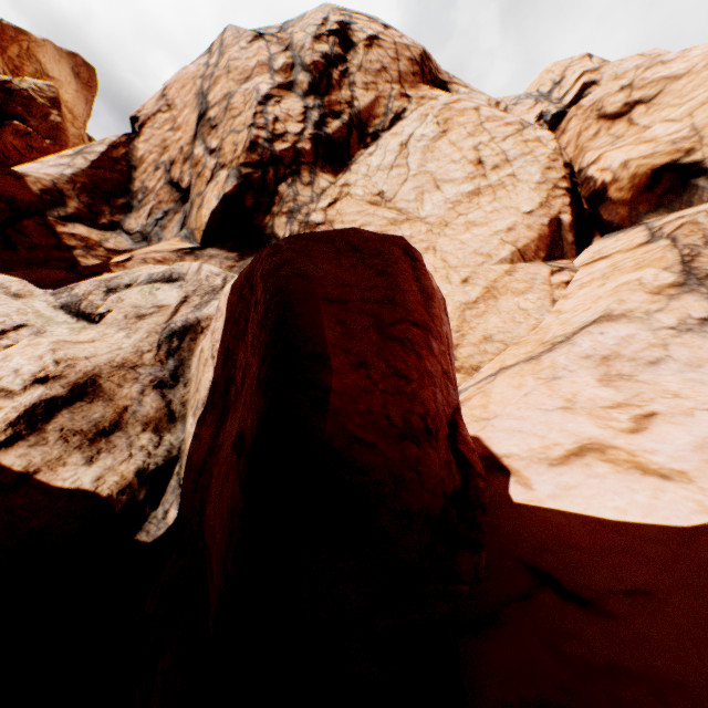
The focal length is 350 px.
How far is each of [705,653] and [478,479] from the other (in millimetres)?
1981

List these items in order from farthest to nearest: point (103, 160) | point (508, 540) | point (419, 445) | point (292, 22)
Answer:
point (292, 22) > point (103, 160) > point (508, 540) > point (419, 445)

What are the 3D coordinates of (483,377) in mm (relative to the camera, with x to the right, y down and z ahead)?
(3075, 563, 8375)

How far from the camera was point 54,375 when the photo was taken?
13.9 feet

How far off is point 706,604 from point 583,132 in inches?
786

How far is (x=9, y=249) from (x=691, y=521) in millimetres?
21061

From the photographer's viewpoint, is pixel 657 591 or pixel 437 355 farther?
pixel 657 591

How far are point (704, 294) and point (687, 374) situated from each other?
261 centimetres

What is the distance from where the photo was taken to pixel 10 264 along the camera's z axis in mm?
13805

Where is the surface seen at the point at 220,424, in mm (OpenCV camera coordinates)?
(-1203, 634, 3195)

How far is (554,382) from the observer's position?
673cm

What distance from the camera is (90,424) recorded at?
13.9 ft

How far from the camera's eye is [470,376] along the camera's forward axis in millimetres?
9125

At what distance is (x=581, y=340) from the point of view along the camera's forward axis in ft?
24.4

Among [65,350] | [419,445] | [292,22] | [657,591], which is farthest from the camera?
[292,22]

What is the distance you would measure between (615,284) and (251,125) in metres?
15.2

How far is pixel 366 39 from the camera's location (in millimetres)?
18719

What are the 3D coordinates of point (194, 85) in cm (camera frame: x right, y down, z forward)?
(-885, -1485, 1959)

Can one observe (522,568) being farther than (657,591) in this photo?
Yes

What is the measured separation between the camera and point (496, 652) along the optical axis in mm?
2611

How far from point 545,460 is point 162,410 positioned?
505 cm

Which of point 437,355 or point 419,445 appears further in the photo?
point 437,355

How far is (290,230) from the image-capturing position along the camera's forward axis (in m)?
14.4
